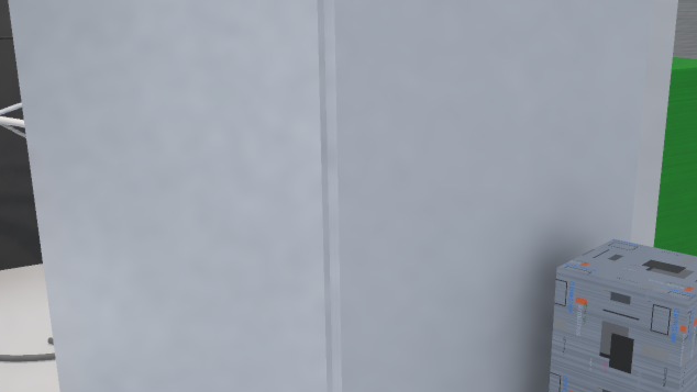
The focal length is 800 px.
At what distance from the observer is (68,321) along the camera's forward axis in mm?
654

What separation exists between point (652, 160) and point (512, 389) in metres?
0.429

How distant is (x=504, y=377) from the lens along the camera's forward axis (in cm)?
46.3

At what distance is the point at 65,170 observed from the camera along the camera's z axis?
1.956ft

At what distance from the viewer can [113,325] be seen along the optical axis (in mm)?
579

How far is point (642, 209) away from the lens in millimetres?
827

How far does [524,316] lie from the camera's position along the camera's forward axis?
46.5 cm

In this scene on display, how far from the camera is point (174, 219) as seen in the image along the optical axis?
47.3cm

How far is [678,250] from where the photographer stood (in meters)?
1.576

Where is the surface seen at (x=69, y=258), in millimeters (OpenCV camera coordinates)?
(-219, 49, 624)

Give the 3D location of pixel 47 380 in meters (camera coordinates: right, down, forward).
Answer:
(-0.293, 0.180, 0.771)

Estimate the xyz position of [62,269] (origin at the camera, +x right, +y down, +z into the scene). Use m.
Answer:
(-0.231, 0.060, 0.643)

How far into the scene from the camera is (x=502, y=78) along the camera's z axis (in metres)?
0.412
